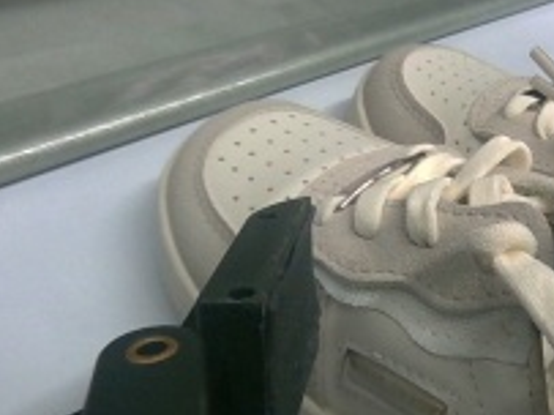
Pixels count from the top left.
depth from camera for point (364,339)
Depth: 106 mm.
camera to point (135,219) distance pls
The depth is 181 mm.
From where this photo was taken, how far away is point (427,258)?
Approximately 98 mm.
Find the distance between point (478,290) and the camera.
About 91 mm.
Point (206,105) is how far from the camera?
Looks like 213 mm.
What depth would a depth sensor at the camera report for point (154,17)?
The camera is 241 mm from point (154,17).
